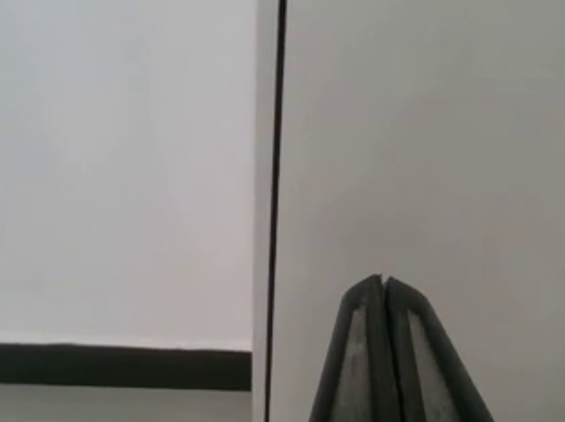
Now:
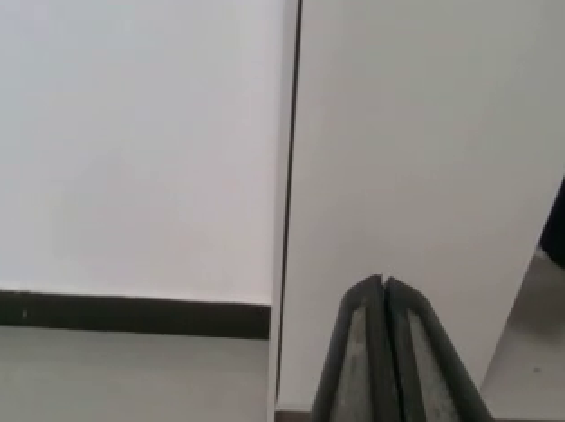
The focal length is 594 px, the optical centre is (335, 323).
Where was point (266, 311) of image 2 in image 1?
[247, 358]
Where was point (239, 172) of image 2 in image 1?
[210, 188]
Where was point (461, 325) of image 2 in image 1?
[520, 413]
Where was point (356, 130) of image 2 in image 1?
[373, 136]
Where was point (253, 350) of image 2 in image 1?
[236, 408]
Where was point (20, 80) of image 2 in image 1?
out of view
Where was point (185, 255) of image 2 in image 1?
[145, 293]
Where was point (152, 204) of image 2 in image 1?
[98, 231]
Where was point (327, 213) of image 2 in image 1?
[326, 267]
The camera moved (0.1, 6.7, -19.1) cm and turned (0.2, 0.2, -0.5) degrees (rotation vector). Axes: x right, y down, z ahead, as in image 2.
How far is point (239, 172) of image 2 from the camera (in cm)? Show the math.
Same point in image 1: (210, 188)
Lens distortion: small
Without the rotation = (210, 188) rotated by (-0.2, -0.2, 0.5) degrees = (209, 189)
Shift in x = 209 − 239 = -30 px
Pixels from centre = 209 − 335 = -126 px
Depth = (focal length × move right − pixels from centre × move ahead) / shift = (594 × 0.1 − (-126) × (-19.1)) / (-30) = (59.4 − 2406.6) / (-30) = -2347.2 / (-30) = 78.2 cm
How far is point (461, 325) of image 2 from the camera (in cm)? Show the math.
Same point in image 1: (520, 413)
Lens distortion: small
Without the rotation = (520, 413) rotated by (-0.2, -0.2, 0.5) degrees = (517, 417)
Shift in y = 417 − 325 = 92 px
Pixels from centre = 417 − 323 = 94 px
Depth = (focal length × move down − pixels from centre × move ahead) / shift = (594 × 6.7 − 94 × (-19.1)) / 92 = (3979.8 − (-1795.4)) / 92 = 5775.2 / 92 = 62.8 cm
